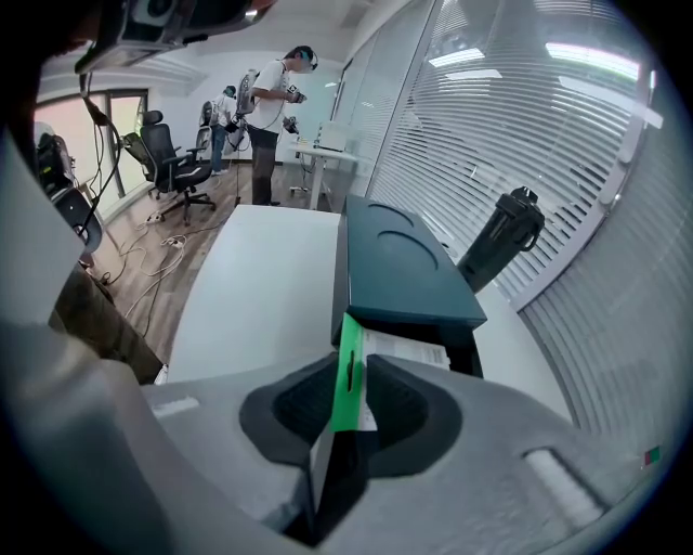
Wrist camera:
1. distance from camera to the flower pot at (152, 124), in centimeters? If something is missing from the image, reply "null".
null
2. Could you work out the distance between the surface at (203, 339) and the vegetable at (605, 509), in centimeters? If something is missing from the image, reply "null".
null
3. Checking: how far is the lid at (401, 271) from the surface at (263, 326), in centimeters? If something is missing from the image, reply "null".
14.8
